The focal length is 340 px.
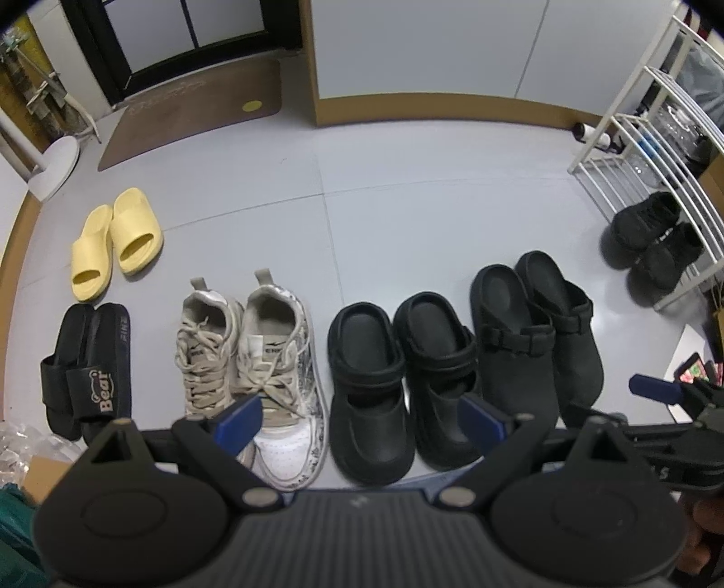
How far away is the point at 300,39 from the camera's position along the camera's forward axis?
0.807 m

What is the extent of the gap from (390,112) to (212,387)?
0.691m

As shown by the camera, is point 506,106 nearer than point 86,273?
No

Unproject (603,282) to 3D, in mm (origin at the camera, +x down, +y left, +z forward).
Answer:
(-76, -517, 570)

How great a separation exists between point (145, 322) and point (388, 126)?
2.226 feet

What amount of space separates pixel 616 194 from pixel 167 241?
110.6 cm

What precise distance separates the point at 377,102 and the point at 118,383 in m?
0.773

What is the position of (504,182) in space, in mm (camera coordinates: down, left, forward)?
(-303, -321, 648)

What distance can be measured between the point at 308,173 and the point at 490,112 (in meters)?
0.504

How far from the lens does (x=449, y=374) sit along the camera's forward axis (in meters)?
0.403

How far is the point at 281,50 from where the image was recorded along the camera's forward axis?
0.833 m

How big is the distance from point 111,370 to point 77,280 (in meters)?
0.253

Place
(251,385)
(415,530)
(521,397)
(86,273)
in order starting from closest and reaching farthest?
1. (415,530)
2. (251,385)
3. (521,397)
4. (86,273)

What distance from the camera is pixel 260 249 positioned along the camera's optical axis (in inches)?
22.69

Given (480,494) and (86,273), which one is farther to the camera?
(86,273)

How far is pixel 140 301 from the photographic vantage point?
1.773 ft

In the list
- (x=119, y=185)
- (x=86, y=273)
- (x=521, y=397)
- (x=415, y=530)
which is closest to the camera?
(x=415, y=530)

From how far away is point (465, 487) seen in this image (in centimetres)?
6.3

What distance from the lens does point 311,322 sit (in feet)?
1.689

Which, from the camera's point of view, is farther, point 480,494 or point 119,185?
point 119,185

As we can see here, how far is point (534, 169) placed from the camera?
26.46 inches

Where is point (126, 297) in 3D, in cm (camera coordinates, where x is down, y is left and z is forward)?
(-4.2, 46.0, 54.3)

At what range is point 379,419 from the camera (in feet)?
1.313
